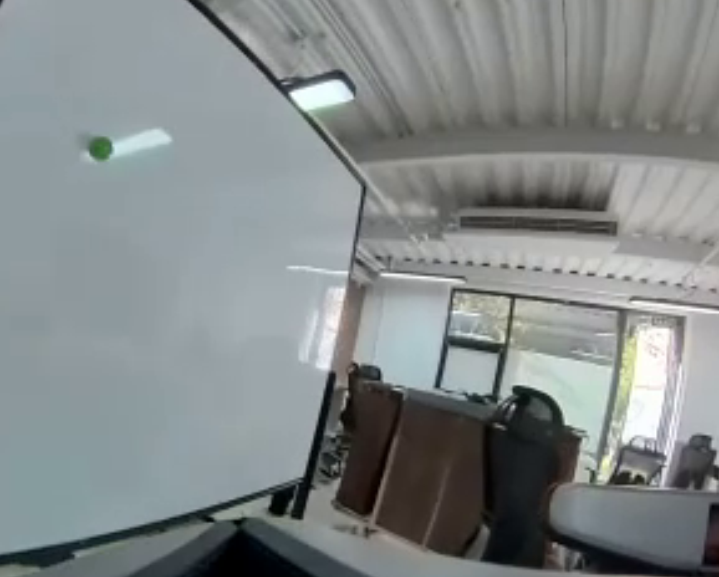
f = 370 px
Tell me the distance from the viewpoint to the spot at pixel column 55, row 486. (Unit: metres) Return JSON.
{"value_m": 0.344}
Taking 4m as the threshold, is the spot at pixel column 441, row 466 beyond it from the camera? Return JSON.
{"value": false}
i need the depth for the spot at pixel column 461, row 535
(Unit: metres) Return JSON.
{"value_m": 2.007}
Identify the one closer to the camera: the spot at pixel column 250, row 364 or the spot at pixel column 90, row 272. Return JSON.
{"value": "spot at pixel column 90, row 272"}
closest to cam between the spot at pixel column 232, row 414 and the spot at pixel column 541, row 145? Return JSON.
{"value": "spot at pixel column 232, row 414"}
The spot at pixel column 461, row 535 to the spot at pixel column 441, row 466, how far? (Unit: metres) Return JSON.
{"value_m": 0.434}
